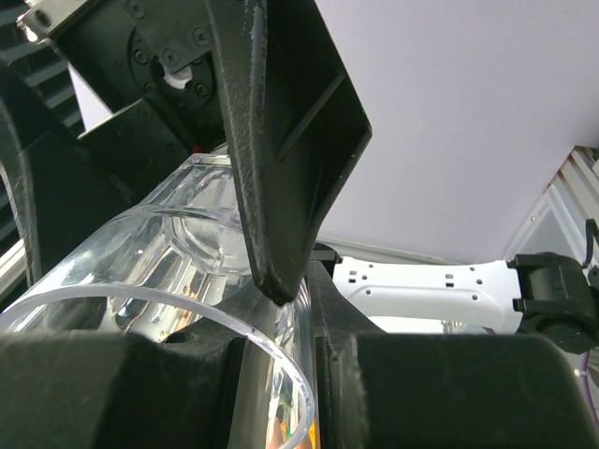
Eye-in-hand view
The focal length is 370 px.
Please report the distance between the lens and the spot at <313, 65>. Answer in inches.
4.9

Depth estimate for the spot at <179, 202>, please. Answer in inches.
4.5

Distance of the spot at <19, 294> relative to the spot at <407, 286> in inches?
27.0

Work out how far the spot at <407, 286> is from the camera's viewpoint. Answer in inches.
15.8

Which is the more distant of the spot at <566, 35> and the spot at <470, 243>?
spot at <470, 243>

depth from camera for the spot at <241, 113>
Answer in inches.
3.6

